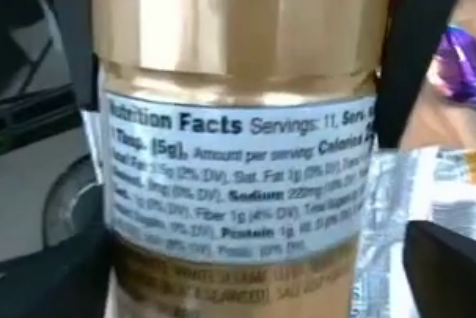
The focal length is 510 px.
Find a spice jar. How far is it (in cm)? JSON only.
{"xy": [241, 151], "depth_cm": 8.4}
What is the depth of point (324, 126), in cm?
8.7
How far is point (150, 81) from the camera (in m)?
0.086
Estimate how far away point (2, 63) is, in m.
2.995
